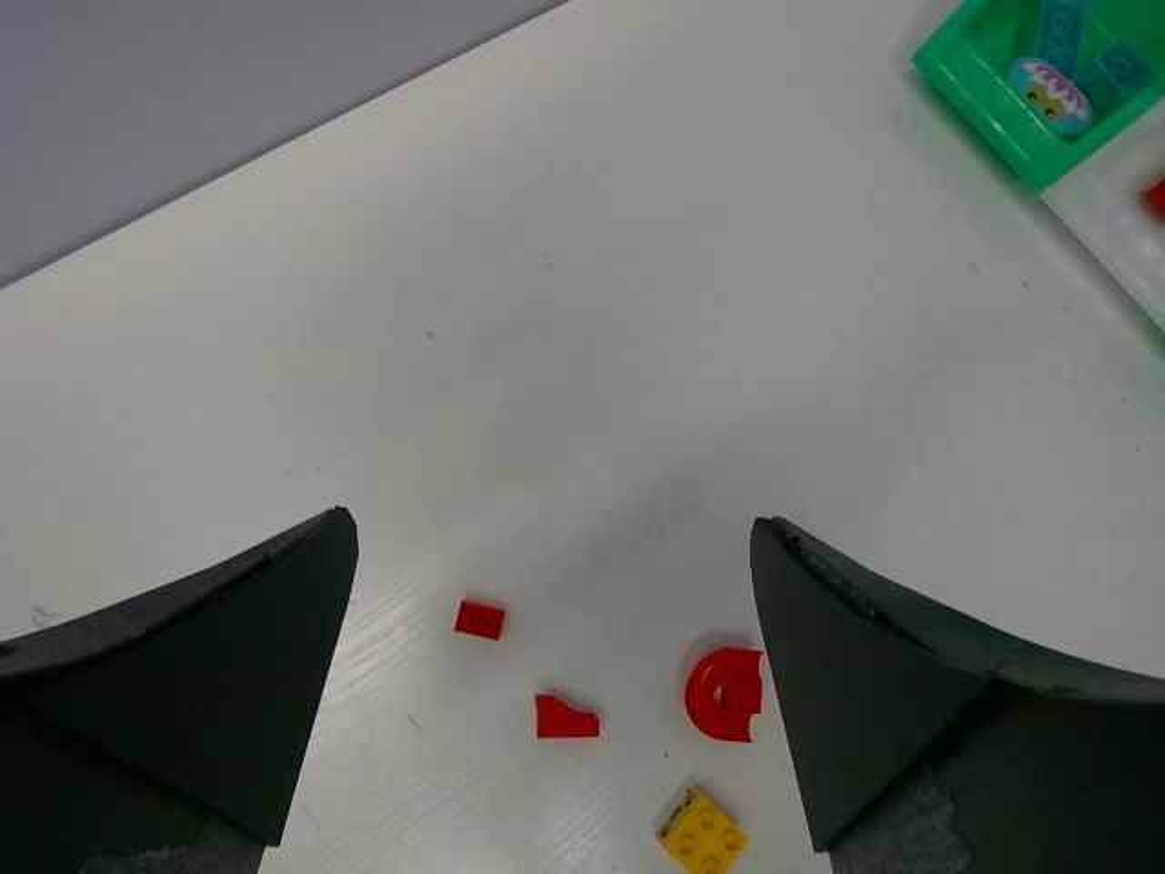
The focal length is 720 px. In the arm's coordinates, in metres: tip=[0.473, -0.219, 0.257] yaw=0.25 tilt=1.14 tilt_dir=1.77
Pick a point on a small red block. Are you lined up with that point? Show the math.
Small red block: at (483, 619)
Spot straight below the gripper: (521, 589)
Gap right in the picture ~ -0.019 m
Gap up in the picture ~ -0.016 m
Picture right, in the arm's axes = (cos(yaw), sin(yaw)) = (cos(0.25), sin(0.25)) = (0.969, 0.247)
Picture up, in the arm's axes = (-sin(yaw), cos(yaw)) = (-0.247, 0.969)
Move = gap right * picture right + gap up * picture up = -0.019 * (0.969, 0.247) + (-0.016) * (-0.247, 0.969) = (-0.014, -0.020) m
Goal = tip + move = (0.473, -0.219) + (-0.014, -0.020) = (0.459, -0.239) m
Distance to move = sqrt((-0.014)**2 + (-0.020)**2) = 0.024 m
Lined up (within 0.02 m)? 0.024 >= 0.02, so no
